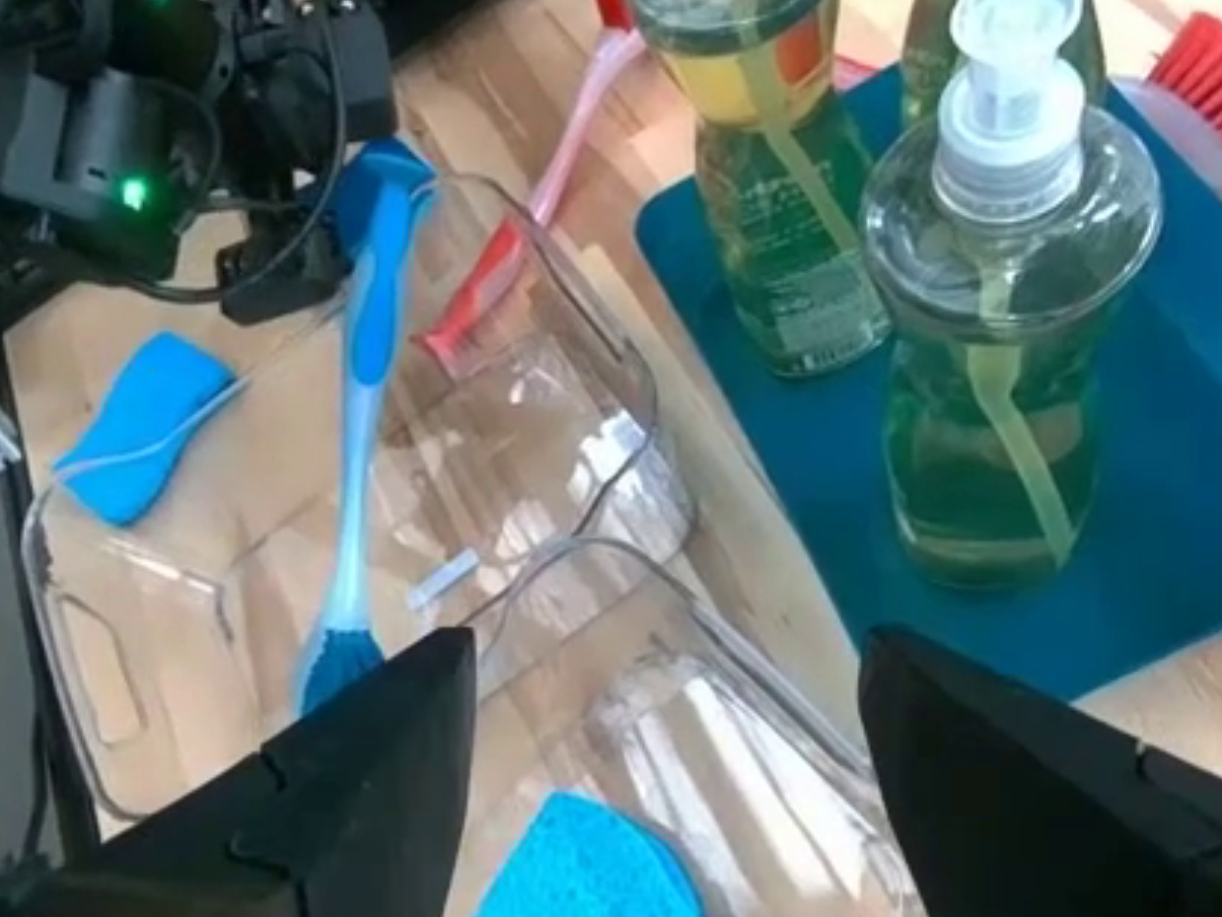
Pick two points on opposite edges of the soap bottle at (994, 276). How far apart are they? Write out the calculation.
True size ≈ 5.2 cm
Endpoints: (874, 276), (1131, 276)
Size in the image = 1131 − 874 = 257 px
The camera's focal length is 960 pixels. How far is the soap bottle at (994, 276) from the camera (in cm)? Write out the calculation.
Depth = focal length × true size ÷ size in the image = 960 × 5.2 ÷ 257 = 19.4 cm
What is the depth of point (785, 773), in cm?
37.0
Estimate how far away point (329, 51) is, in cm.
43.5
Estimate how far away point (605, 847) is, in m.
0.345
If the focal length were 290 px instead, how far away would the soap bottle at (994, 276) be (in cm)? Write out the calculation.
Depth = focal length × true size ÷ size in the image = 290 × 5.2 ÷ 257 = 5.9 cm
